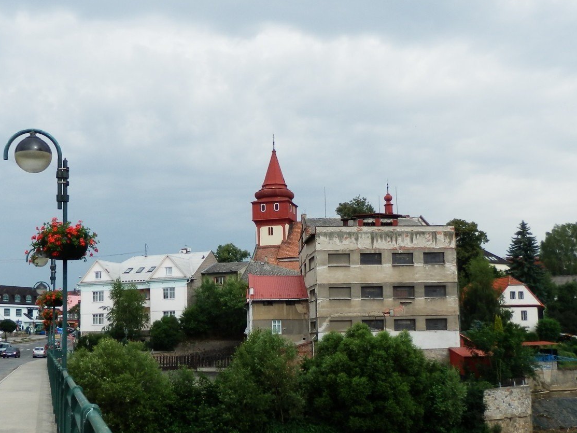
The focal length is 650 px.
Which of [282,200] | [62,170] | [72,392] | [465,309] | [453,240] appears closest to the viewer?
[72,392]

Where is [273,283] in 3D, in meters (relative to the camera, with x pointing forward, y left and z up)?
(49.33, 1.14, -5.16)

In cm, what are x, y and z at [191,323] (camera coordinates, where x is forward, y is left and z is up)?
(5329, 802, -883)

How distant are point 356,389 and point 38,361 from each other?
2303 centimetres

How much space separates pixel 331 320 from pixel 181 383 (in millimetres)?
16652

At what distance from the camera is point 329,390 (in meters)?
30.9

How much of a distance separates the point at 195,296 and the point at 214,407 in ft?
95.3

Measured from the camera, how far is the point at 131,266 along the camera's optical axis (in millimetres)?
67872

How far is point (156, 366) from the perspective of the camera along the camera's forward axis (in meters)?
27.8

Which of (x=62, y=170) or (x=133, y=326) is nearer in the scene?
(x=62, y=170)

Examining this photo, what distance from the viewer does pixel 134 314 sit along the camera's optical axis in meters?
56.3

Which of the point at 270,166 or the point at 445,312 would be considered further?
the point at 270,166

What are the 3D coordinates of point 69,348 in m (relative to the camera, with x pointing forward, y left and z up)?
(39.64, 13.44, -8.12)

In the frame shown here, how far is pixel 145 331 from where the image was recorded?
5812cm

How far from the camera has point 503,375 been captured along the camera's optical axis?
126 feet

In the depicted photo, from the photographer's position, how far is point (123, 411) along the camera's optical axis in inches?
1009

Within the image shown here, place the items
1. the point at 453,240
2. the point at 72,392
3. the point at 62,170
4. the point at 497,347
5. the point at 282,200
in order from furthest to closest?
the point at 282,200 > the point at 453,240 > the point at 497,347 > the point at 62,170 > the point at 72,392

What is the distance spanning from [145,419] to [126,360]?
2531mm

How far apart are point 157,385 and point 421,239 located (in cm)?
2427

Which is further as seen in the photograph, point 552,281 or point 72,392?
point 552,281

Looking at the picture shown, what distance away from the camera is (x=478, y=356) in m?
40.3

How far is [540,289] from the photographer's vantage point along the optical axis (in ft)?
219

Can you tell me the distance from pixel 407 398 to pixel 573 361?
24.8m
